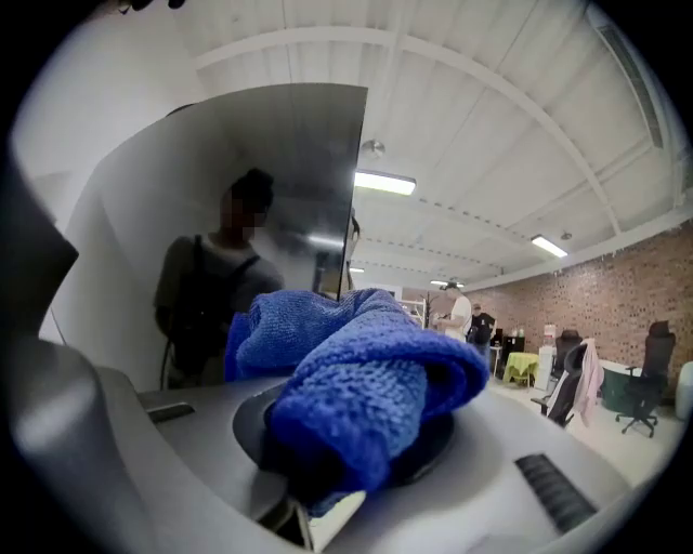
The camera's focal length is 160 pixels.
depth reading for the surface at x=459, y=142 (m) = 1.1
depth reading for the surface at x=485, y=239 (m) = 2.6
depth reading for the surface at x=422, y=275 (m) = 4.4
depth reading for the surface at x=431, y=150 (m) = 1.3
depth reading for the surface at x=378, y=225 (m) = 2.9
